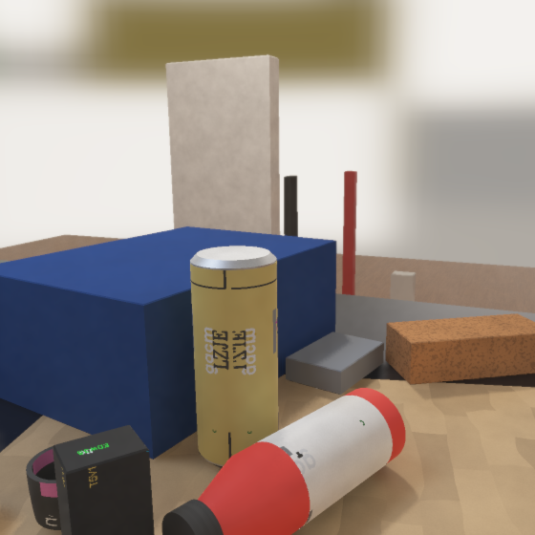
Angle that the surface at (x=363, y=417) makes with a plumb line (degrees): 57
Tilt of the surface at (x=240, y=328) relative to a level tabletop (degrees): 90
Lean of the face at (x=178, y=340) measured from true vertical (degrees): 0
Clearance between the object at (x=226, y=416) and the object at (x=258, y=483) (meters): 0.02
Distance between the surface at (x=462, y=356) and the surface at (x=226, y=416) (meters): 0.23
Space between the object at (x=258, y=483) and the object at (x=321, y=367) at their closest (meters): 0.08
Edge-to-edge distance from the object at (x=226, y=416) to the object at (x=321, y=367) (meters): 0.09
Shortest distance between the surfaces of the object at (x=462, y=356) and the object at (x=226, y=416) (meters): 0.14
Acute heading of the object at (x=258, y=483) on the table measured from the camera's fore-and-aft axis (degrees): 44
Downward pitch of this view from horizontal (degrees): 13
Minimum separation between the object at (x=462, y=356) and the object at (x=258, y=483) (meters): 0.12
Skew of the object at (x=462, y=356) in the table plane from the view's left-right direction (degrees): 10
